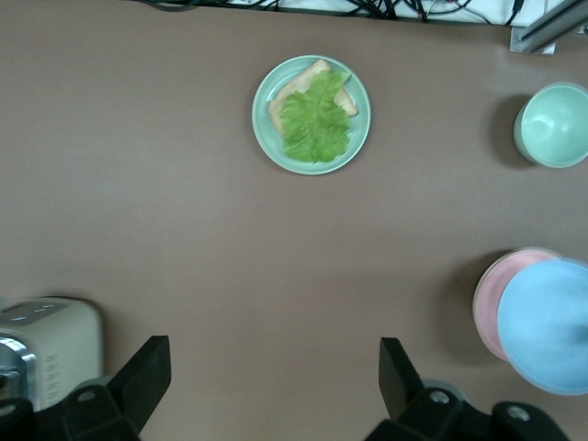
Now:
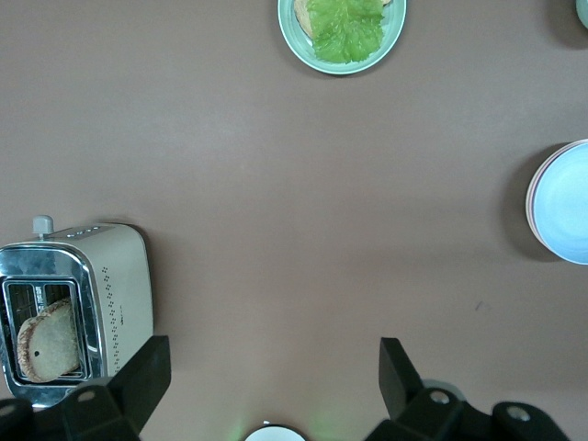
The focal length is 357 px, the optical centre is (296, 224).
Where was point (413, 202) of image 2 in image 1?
[370, 295]
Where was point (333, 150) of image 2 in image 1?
[296, 241]
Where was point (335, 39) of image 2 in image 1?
[304, 143]
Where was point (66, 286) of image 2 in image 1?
[6, 377]
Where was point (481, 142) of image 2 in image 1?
[434, 244]
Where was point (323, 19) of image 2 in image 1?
[294, 125]
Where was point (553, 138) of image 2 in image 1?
[498, 244]
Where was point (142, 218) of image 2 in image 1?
[100, 293]
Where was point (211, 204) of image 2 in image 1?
[173, 285]
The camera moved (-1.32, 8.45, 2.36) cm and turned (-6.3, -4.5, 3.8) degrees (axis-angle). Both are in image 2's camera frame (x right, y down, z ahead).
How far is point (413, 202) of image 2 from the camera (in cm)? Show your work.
Match in image 1: (370, 295)
Lens distortion: small
Without the rotation = (370, 295) rotated by (6.3, 4.5, -3.8) degrees = (402, 250)
Shift in y = 250 - 202 = 48 px
Pixels from centre = 250 - 224 = 26 px
Depth = (focal length × move down - pixels from centre × move ahead) / shift = (357 × 8.45 - 26 × 2.36) / 48 = (3016.65 - 61.36) / 48 = 2955.29 / 48 = 61.6 cm
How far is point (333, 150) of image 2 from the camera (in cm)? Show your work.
Match in image 1: (296, 241)
Lens distortion: small
Without the rotation = (296, 241) rotated by (6.3, 4.5, -3.8) degrees = (324, 201)
Shift in y = 201 - 150 = 51 px
Pixels from centre = 201 - 224 = -23 px
Depth = (focal length × move down - pixels from centre × move ahead) / shift = (357 × 8.45 - (-23) × 2.36) / 51 = (3016.65 - (-54.28)) / 51 = 3070.93 / 51 = 60.2 cm
